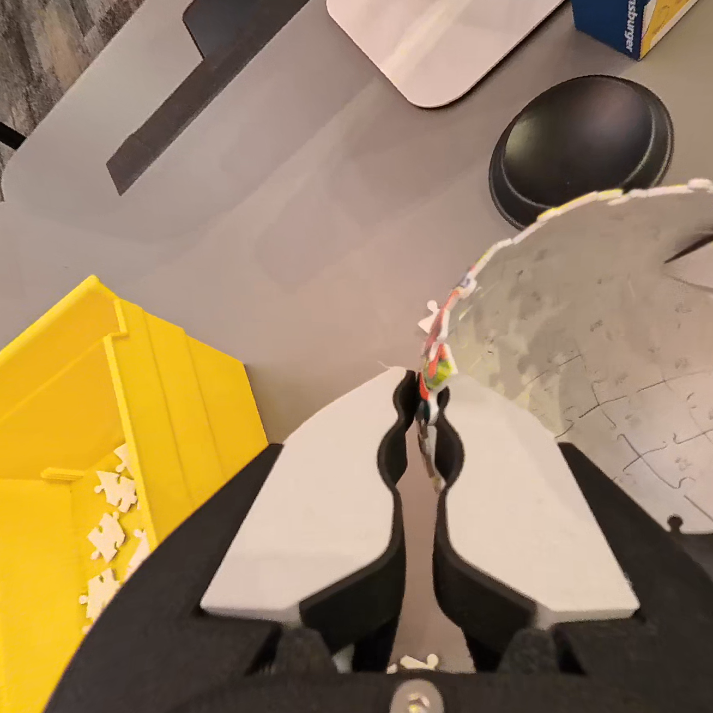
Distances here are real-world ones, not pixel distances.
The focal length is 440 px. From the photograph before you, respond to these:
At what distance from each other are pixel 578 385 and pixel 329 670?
0.165m

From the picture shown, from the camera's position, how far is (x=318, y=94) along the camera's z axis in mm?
346

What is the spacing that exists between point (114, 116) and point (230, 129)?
16.2 centimetres

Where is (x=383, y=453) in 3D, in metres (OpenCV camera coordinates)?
(0.007, 0.022, 0.091)

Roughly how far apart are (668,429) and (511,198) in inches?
5.58

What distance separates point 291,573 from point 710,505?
0.165 m

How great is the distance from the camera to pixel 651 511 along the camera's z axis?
155 mm

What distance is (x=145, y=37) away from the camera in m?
0.488

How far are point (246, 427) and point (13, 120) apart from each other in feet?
9.070

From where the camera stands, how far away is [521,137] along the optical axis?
0.778 feet

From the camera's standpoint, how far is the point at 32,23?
2531mm

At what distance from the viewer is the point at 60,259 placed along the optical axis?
0.468 m

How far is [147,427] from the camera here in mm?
204

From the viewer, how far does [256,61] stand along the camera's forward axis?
0.392 metres

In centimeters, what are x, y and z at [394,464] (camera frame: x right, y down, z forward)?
(1.0, 2.6, 9.9)

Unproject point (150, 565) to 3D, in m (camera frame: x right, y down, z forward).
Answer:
(-0.031, 0.034, 0.071)

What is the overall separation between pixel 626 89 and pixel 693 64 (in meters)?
0.037

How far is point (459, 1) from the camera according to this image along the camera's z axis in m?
0.296
